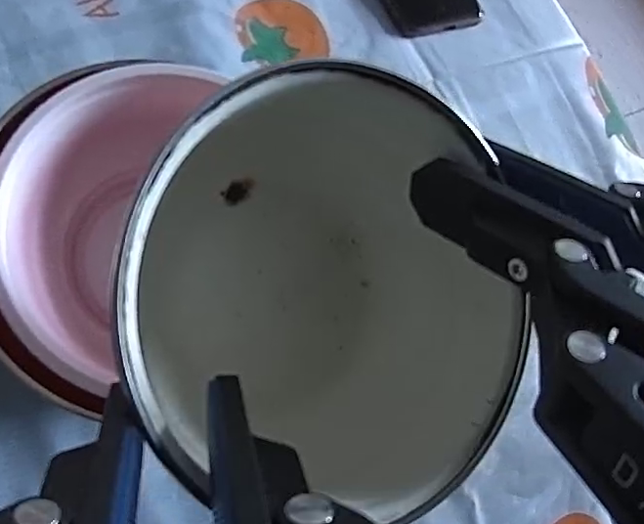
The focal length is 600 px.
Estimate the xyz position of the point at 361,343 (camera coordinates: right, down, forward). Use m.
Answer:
(0.011, 0.022, 0.165)

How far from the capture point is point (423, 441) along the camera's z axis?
0.152 meters

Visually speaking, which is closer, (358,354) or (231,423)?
(231,423)

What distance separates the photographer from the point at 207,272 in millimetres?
154

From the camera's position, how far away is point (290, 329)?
0.162m

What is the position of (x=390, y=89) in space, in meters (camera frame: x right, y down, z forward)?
(0.018, -0.042, 0.142)

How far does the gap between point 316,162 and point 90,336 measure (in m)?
0.103

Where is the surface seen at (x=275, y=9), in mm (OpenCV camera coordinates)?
(-21, -137, 305)

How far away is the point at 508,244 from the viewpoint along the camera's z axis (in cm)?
12.9

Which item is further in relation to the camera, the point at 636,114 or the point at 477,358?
the point at 636,114

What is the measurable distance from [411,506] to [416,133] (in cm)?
9.3

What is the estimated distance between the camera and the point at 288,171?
0.155 m

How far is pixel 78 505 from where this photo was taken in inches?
3.07

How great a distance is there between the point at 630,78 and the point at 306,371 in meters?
2.152

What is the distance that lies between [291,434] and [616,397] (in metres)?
0.090

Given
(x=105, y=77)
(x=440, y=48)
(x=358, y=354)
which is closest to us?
(x=358, y=354)

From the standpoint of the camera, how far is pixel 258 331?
15.9cm

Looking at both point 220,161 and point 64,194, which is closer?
point 220,161

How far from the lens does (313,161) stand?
15.4 cm

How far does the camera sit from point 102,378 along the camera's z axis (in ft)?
0.551

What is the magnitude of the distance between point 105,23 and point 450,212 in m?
0.210

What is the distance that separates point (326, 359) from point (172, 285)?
4.7cm

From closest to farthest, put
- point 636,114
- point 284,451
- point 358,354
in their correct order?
point 284,451
point 358,354
point 636,114
